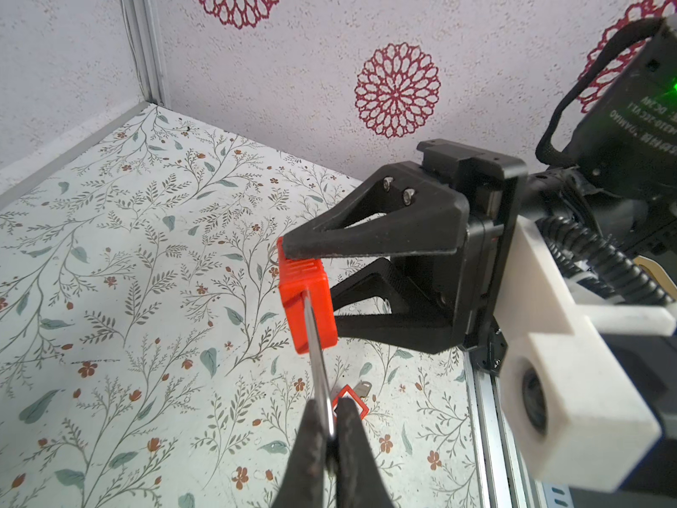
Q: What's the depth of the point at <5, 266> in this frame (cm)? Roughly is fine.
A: 34 centimeters
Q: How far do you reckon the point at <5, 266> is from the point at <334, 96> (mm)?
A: 589 millimeters
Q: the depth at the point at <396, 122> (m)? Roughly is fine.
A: 0.63 meters
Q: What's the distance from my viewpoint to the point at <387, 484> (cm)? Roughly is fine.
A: 33 centimeters
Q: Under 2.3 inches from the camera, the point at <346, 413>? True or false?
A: False
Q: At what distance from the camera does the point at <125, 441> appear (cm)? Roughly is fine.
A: 28 centimeters
